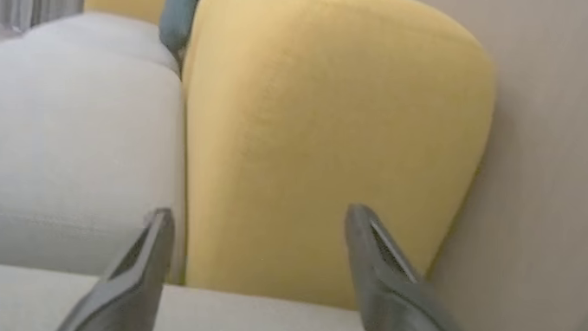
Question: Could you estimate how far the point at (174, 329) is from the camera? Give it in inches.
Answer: 13.2 in

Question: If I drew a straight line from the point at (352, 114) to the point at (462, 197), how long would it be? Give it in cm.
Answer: 18.6 cm

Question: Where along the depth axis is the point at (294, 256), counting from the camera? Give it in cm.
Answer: 50.3 cm

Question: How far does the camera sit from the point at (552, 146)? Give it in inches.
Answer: 18.6 in

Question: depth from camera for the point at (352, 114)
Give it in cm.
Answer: 45.5 cm

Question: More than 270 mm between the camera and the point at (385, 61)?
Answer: Yes

